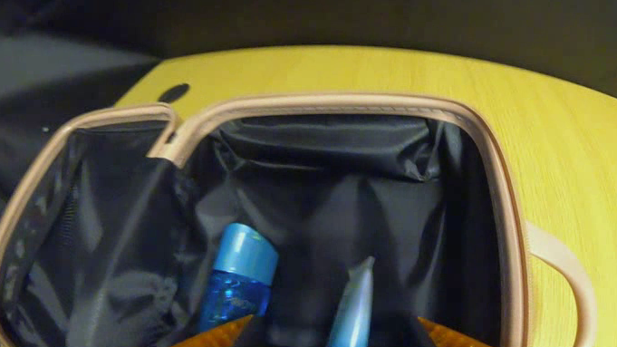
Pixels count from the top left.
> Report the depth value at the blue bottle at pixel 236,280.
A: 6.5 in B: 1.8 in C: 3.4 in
A
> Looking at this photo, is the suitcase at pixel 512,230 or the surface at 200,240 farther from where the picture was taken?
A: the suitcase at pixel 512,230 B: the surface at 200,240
B
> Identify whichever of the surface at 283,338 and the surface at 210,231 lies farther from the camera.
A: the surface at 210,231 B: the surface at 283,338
A
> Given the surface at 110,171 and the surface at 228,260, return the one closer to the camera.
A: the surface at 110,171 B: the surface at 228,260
B
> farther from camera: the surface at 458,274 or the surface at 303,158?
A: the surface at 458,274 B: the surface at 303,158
B
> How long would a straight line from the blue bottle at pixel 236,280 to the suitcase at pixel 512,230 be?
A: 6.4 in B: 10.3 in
A
